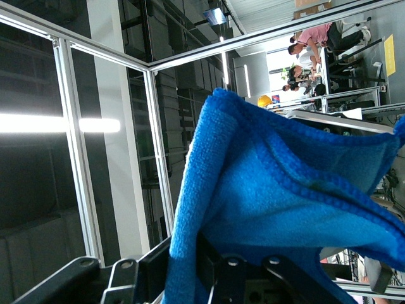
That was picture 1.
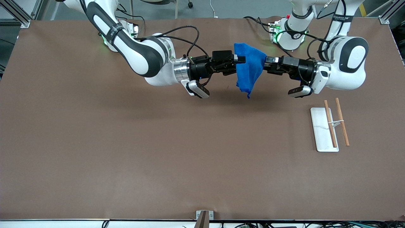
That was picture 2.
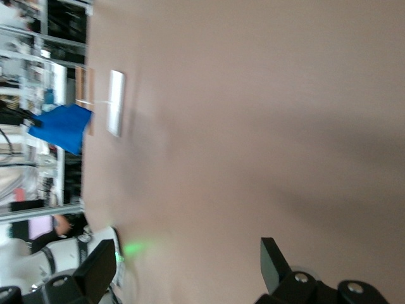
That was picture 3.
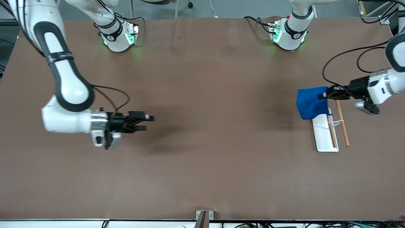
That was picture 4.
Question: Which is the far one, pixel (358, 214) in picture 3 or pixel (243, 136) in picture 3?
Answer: Pixel (243, 136) in picture 3

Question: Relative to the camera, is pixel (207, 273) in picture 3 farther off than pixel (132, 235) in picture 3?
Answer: No

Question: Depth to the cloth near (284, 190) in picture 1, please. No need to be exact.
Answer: 12 centimeters

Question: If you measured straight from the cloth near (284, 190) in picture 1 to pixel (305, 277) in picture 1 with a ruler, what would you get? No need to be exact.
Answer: 4 centimeters

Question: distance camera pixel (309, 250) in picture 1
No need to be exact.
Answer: 13 centimeters

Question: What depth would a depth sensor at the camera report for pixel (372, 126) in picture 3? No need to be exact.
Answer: 27 centimeters

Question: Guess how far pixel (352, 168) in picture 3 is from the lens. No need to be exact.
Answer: 29 centimeters

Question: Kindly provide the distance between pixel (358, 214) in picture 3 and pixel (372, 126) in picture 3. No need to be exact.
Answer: 10 centimeters

